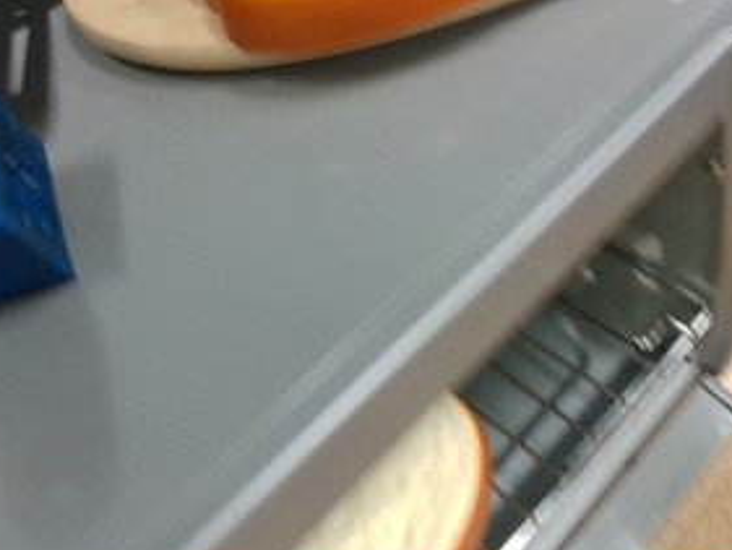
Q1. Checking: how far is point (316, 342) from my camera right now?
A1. Around 18.1cm

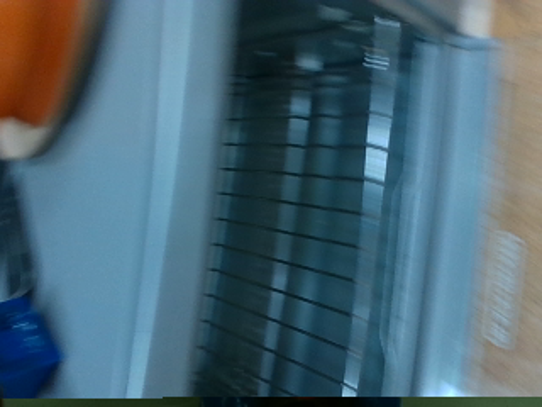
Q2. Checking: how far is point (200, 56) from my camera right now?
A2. Around 22.4cm

